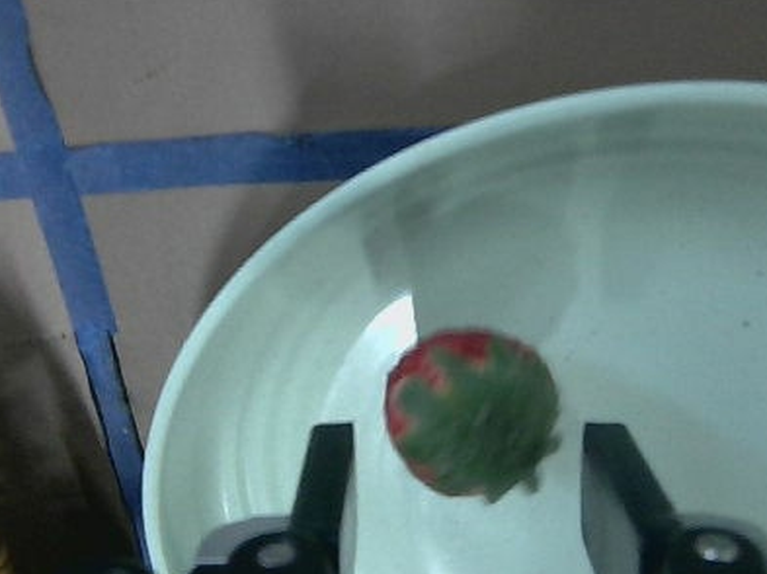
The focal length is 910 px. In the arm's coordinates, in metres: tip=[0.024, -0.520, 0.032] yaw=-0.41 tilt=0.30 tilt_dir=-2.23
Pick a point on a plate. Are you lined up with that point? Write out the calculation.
Plate: pixel (762, 274)
Going straight down, the gripper lands at: (473, 412)
Offset right in the image ~ 0.051 m
Offset up in the image ~ 0.025 m
Image right, in the arm's axes = (cos(yaw), sin(yaw)) = (cos(-0.41), sin(-0.41)) = (0.917, -0.399)
Image up, in the arm's axes = (-sin(yaw), cos(yaw)) = (0.399, 0.917)
Move = offset right * image right + offset up * image up = 0.051 * (0.917, -0.399) + 0.025 * (0.399, 0.917) = (0.057, 0.003) m
Goal = tip + move = (0.024, -0.520) + (0.057, 0.003) = (0.081, -0.517) m
Distance to move = sqrt(0.057**2 + 0.003**2) = 0.057 m
Lined up (within 0.02 m)? 0.057 >= 0.02, so no
